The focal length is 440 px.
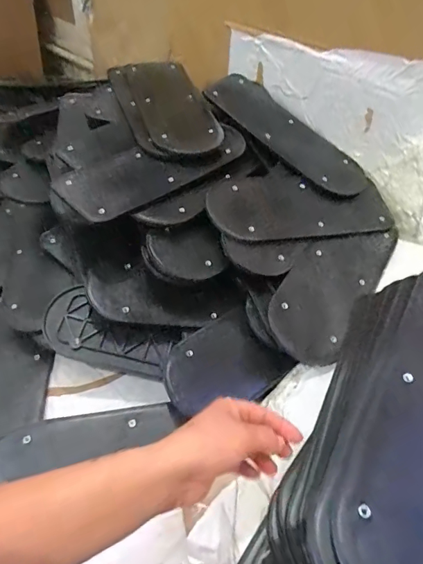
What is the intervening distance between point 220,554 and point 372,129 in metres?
0.844

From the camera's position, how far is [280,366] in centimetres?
74.2

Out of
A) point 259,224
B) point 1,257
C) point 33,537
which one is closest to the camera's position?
point 33,537

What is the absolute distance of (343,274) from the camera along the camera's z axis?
0.842m

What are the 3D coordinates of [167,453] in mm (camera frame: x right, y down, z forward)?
(-34, 134, 342)

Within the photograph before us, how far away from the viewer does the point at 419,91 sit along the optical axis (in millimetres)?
844

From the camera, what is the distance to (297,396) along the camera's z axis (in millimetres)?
703

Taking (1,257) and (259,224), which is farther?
(1,257)

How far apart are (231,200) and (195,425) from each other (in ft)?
1.822

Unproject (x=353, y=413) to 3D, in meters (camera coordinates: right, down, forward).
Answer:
(0.158, 0.147, 0.489)

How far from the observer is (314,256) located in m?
0.850

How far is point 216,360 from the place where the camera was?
746 millimetres

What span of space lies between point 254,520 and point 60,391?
1.314 feet

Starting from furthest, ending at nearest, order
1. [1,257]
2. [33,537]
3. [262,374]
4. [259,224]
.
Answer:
[1,257] > [259,224] > [262,374] > [33,537]

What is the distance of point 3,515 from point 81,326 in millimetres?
482

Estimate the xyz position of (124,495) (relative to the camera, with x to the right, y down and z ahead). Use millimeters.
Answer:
(-65, 161, 329)

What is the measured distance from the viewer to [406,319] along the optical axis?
53.9 centimetres

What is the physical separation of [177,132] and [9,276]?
473mm

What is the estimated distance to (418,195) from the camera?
91.4 centimetres

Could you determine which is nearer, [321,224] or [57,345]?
[57,345]

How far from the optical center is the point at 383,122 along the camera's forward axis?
917 mm

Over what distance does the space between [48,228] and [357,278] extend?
639mm

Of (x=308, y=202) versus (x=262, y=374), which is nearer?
(x=262, y=374)
